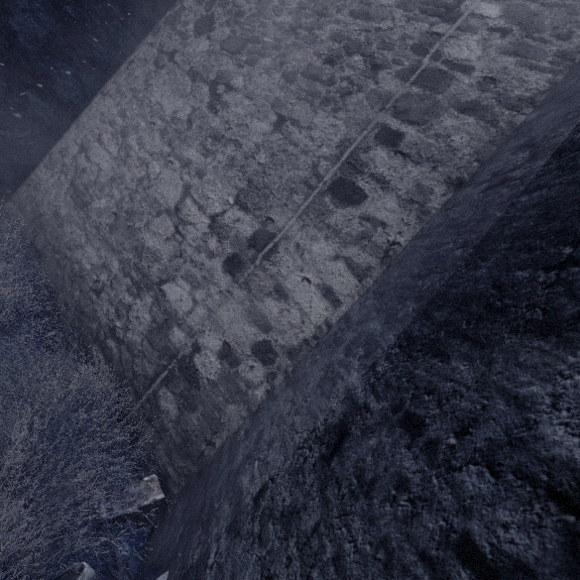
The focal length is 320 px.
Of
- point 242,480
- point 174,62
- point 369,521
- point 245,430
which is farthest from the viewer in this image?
point 174,62

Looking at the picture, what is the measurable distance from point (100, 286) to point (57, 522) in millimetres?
1880

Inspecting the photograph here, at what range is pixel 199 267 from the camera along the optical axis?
2.49m

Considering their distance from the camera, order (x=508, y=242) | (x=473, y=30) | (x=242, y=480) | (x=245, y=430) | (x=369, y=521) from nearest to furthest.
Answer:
(x=369, y=521)
(x=508, y=242)
(x=242, y=480)
(x=245, y=430)
(x=473, y=30)

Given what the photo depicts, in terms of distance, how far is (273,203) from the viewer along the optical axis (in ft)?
7.98

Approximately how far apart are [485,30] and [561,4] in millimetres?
432

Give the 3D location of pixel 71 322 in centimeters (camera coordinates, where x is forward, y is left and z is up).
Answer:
(267, 188, -29)

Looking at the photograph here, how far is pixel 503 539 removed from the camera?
582 millimetres

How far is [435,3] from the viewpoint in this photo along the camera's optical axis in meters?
2.46

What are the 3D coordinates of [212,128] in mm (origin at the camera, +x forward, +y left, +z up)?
(2854, 693, 1433)

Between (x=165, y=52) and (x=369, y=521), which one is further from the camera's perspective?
(x=165, y=52)

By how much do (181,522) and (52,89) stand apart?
4.16m

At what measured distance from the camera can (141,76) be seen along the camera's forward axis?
3396 mm

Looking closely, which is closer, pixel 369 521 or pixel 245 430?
pixel 369 521

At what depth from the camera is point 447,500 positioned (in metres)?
0.71

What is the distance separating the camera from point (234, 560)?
44.0 inches

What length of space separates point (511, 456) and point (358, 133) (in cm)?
225

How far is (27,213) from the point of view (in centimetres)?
341

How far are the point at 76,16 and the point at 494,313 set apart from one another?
14.3 ft

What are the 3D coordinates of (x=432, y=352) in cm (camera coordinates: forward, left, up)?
(111, -49, -22)

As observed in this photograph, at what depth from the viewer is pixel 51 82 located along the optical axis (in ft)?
10.7

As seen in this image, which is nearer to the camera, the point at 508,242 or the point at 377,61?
the point at 508,242

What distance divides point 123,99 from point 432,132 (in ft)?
10.3
